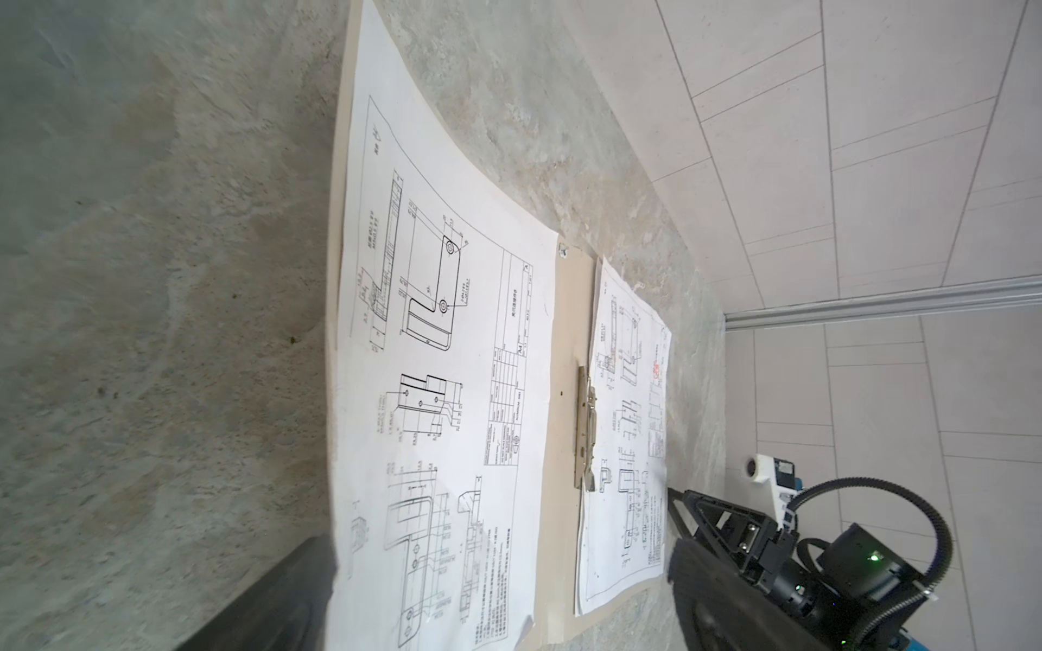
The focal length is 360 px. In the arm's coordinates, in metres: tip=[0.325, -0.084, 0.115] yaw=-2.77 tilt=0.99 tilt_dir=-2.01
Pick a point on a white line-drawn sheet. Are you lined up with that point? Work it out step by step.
White line-drawn sheet: at (446, 265)
Spot straight below the gripper: (324, 493)
Offset right in the picture ≈ 0.063 m
Offset up in the picture ≈ 0.116 m
Picture right, in the arm's axes = (cos(yaw), sin(yaw)) = (cos(-2.77), sin(-2.77)) = (-0.932, -0.363)
Picture up, in the arm's axes = (-sin(yaw), cos(yaw)) = (0.363, -0.932)
Move = offset right * picture right + offset up * picture up = 0.063 * (-0.932, -0.363) + 0.116 * (0.363, -0.932) = (-0.017, -0.131) m
Target = tip + move = (0.325, -0.084) + (-0.017, -0.131) = (0.308, -0.215) m
Distance to move = sqrt((-0.017)^2 + (-0.131)^2) = 0.132 m
Lined up (within 0.02 m)? 0.132 >= 0.02, so no
